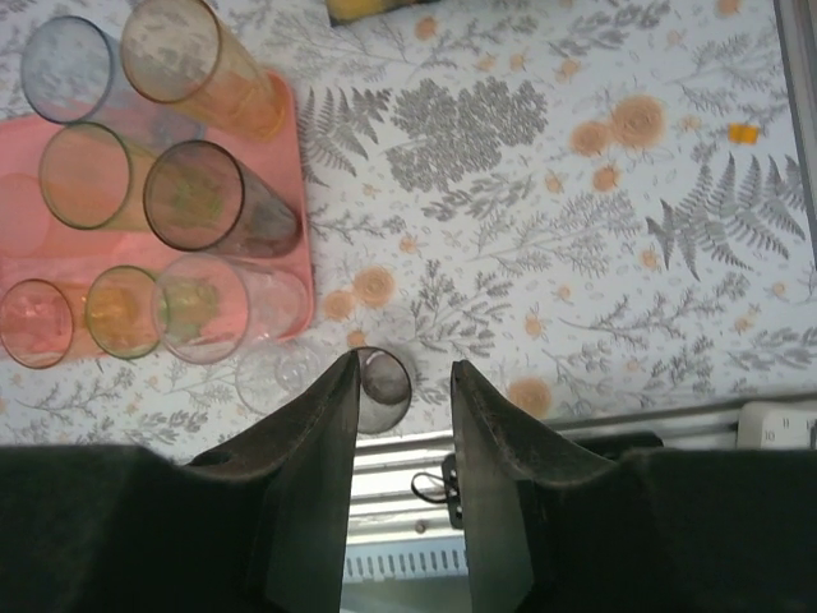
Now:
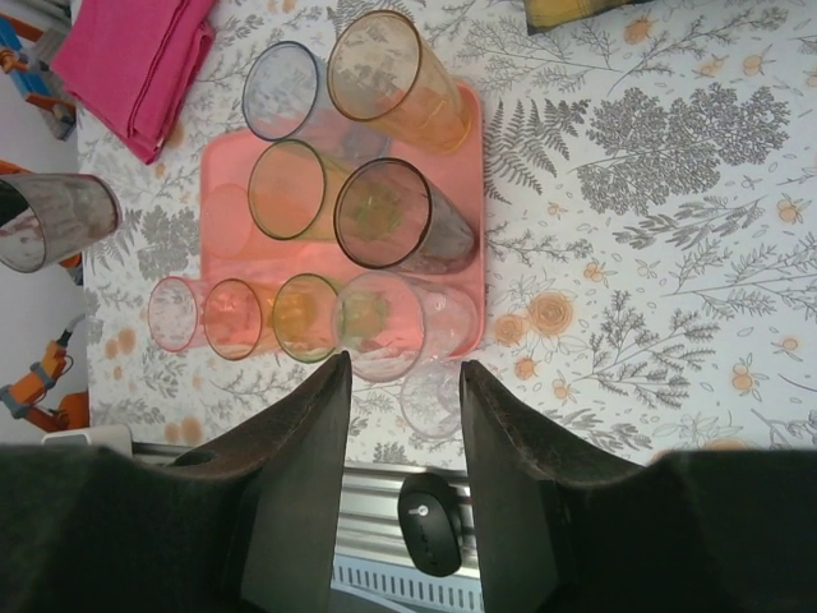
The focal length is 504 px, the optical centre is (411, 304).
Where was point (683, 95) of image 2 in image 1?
[467, 86]
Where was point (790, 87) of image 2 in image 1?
[545, 81]
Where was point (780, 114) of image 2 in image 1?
[540, 103]
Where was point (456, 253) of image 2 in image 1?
[279, 235]
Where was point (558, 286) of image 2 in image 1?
[379, 261]
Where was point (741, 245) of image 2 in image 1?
[522, 213]
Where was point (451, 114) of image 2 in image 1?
[261, 100]
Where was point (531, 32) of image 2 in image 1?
[334, 24]
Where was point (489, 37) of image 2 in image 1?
[295, 27]
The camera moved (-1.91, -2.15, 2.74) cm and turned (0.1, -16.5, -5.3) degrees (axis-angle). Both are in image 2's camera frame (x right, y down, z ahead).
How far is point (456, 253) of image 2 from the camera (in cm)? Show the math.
Match in image 1: (279, 235)
Lens distortion: small
Without the rotation = (279, 235) rotated by (-0.1, 16.5, 5.3) degrees = (433, 233)
Parallax in x = 433 - 456 = -23 px
Pixels from centre = 433 - 411 = 22 px
Depth = (focal length × move right - pixels from centre × move ahead) / parallax = (504 × (-1.91) - 22 × 2.74) / (-23) = (-962.64 - 60.28) / (-23) = -1022.92 / (-23) = 44.5 cm
